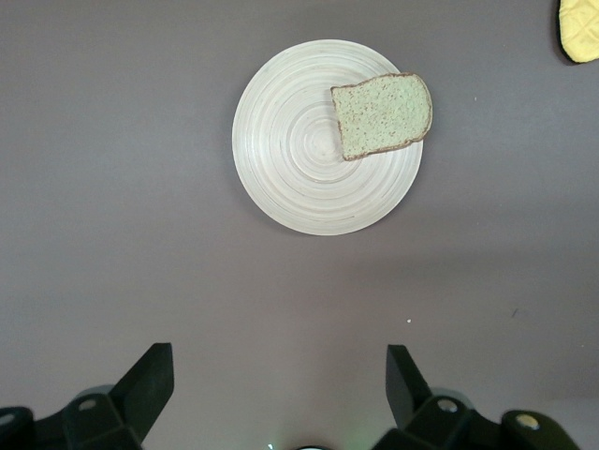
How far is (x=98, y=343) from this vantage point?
67.7 cm

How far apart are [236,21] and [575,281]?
72.8cm

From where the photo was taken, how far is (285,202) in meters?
0.60

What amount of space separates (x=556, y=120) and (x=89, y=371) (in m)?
0.94

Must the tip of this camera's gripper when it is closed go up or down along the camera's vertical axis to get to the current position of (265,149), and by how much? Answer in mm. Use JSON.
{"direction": "up", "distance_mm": 192}

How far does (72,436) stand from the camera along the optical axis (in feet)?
0.31

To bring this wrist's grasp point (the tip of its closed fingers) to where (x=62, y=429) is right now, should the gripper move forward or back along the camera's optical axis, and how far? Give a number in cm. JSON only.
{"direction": "back", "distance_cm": 6.5}

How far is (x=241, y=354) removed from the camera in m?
0.67

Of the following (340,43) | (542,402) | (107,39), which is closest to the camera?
(340,43)

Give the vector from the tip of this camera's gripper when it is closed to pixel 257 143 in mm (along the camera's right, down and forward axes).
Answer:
(-62, -201, 426)

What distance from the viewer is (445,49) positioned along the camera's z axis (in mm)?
583

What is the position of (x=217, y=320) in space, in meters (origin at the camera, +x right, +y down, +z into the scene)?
(-0.155, 0.166, 0.663)

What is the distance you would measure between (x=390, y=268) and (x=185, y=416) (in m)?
0.48

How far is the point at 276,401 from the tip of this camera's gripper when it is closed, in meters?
0.58

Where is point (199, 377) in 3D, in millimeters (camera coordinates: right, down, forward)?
(-194, 279, 681)

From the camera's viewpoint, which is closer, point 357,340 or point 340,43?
point 340,43

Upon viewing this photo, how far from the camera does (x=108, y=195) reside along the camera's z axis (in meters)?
0.63

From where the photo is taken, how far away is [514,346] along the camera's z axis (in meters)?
0.65

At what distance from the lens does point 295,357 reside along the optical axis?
0.67m

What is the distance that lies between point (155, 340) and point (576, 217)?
77.6cm

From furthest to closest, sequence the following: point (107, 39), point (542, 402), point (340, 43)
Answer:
point (542, 402)
point (107, 39)
point (340, 43)

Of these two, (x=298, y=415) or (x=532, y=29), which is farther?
(x=298, y=415)

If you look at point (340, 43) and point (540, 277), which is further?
point (540, 277)

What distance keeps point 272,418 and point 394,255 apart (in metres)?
0.39

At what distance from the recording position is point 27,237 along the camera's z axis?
65.0 cm

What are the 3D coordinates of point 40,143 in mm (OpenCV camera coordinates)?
(-454, -148, 623)

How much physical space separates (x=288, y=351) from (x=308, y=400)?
0.349 feet
